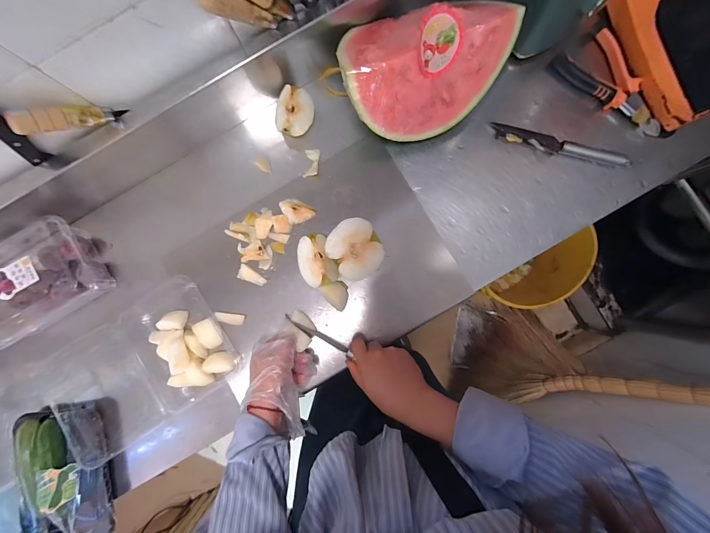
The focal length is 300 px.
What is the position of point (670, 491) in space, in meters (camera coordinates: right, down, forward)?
(0.243, 0.174, 0.233)

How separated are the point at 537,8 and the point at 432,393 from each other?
0.521 metres

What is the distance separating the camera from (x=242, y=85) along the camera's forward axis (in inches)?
18.11

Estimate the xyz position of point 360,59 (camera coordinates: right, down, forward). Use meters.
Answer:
(0.007, -0.250, 0.365)

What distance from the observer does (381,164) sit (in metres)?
0.478

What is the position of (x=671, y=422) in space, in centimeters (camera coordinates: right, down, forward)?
(70.6, 34.7, 67.5)

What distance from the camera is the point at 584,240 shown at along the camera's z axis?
2.993 feet

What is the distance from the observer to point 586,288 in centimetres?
108.9

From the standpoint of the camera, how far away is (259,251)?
17.94 inches

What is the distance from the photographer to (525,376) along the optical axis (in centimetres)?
102.2

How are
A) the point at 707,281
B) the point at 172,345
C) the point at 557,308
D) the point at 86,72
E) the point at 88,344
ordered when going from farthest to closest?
the point at 557,308 > the point at 707,281 > the point at 88,344 > the point at 172,345 > the point at 86,72

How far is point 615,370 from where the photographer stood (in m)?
1.096

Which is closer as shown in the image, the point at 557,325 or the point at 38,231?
the point at 38,231

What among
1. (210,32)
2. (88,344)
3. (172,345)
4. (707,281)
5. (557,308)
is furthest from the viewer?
(557,308)

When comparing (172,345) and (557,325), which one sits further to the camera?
(557,325)

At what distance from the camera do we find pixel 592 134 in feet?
1.599

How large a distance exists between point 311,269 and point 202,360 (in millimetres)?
219

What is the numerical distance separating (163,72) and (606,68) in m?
0.652

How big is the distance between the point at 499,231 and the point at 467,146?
0.460ft

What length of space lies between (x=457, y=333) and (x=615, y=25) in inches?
39.54

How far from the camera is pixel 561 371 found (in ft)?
3.008

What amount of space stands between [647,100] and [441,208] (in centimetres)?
34.6

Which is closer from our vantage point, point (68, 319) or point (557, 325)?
point (68, 319)
